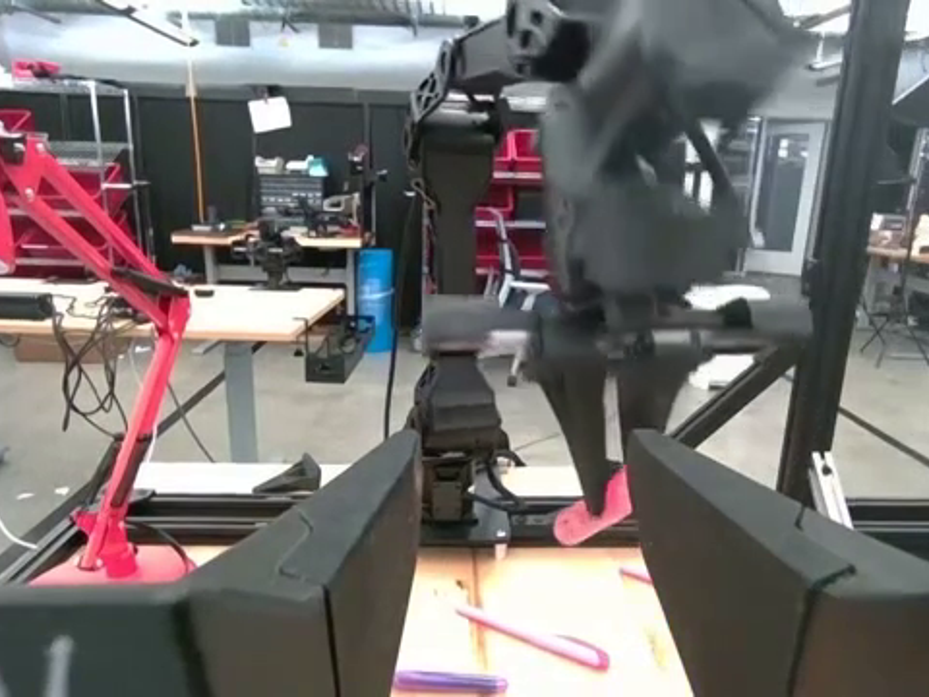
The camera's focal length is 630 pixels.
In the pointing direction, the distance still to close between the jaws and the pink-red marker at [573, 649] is 0.288m.
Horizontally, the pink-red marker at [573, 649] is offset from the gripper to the right.
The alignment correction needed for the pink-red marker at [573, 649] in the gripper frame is 0.068m right and 0.332m down.
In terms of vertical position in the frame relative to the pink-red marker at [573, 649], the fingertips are further up.
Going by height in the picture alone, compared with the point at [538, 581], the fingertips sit higher.
